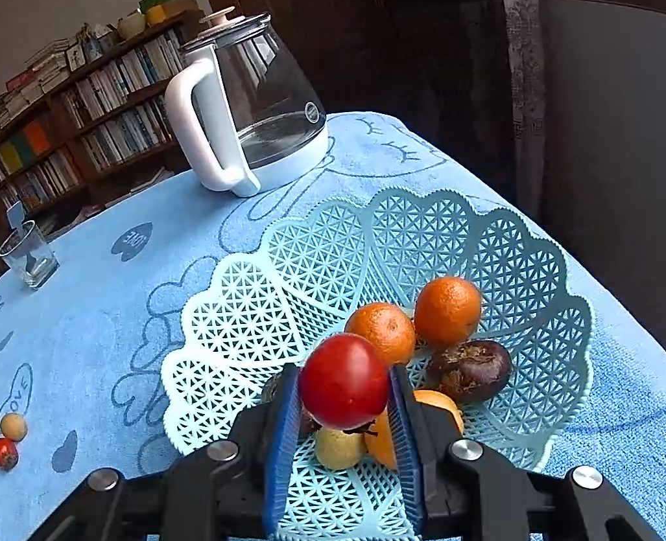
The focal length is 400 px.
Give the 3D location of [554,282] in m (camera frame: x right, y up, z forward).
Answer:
(0.112, -0.006, 0.180)

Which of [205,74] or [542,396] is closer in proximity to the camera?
[542,396]

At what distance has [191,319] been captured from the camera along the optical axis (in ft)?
0.73

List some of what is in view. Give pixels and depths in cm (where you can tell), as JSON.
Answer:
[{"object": "dark brown fruit", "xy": [468, 362], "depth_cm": 17.5}, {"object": "glass kettle", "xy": [247, 111]}, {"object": "light-blue lattice basket", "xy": [273, 293], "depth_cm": 25.9}, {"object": "red tomato", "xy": [343, 381], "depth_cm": 10.9}, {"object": "yellowish fruit", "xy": [336, 448], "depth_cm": 17.1}, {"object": "kiwi", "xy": [12, 424], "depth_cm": 24.1}]

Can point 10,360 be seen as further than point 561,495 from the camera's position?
Yes

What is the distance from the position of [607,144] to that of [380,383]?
0.89m

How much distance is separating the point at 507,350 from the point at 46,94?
209.4 centimetres

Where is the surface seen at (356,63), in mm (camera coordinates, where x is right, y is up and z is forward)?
(108, 962, 1671)

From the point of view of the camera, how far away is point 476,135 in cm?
110.5

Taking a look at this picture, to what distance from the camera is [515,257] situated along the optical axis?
20.9 centimetres

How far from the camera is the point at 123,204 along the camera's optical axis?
54.1 cm

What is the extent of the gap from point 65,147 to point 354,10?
5.151 ft

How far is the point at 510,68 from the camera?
32.83 inches

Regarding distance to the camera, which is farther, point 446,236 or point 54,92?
point 54,92

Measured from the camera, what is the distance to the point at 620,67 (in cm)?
55.7

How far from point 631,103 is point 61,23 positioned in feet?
7.31

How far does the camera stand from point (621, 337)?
0.18 meters

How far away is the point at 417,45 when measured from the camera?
121.4 centimetres
